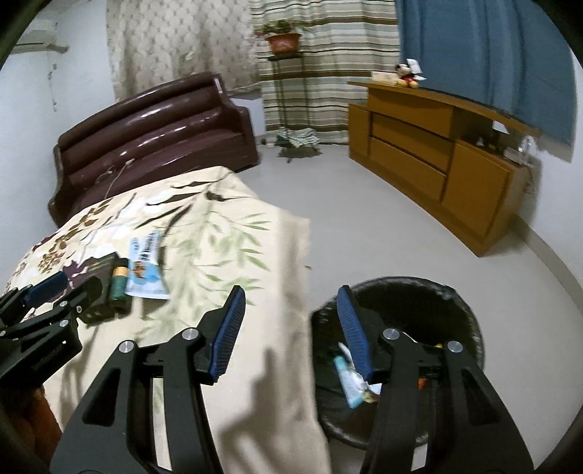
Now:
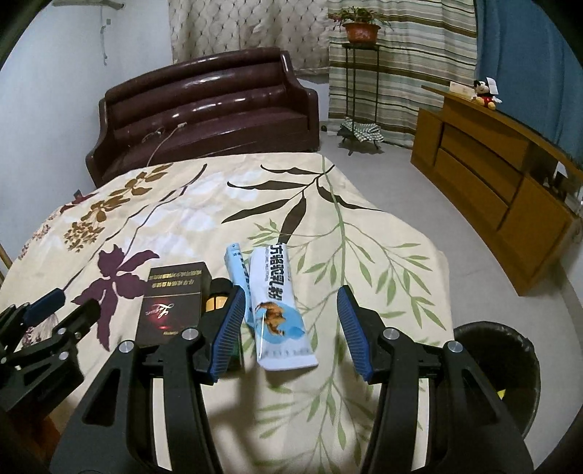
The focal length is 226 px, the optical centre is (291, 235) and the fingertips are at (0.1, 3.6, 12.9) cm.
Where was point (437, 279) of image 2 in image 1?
[271, 235]
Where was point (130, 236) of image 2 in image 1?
[81, 252]
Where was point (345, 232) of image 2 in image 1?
[208, 218]
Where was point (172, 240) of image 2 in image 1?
[105, 247]
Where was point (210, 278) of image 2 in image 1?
[119, 259]
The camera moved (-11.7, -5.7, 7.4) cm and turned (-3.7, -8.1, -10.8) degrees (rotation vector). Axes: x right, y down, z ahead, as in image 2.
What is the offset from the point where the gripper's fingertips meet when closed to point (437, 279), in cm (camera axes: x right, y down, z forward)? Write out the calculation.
Match in image 1: (271, 235)
Lens distortion: too large to triangulate
Depth by eye ≈ 17.1 cm
Right of the camera ≈ 13.2 cm
Down from the camera ≈ 4.0 cm
From the fingertips = (right, down, depth) − fingertips = (13.2, 4.0, 17.1) − (0.1, 3.6, 12.9) = (13.1, 0.4, 4.2) cm
If I closed now, would that point be between the fingertips? no
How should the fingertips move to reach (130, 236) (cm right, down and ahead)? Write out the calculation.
Match in image 1: (81, 252)
Lens distortion: too large to triangulate
Depth by eye ≈ 23.9 cm
Right of the camera ≈ -21.1 cm
Down from the camera ≈ 0.1 cm
From the fingertips = (right, down, depth) − fingertips = (-21.1, 0.1, 23.9) − (0.1, 3.6, 12.9) = (-21.2, -3.5, 11.0) cm
If I closed now, would that point be between the fingertips? no
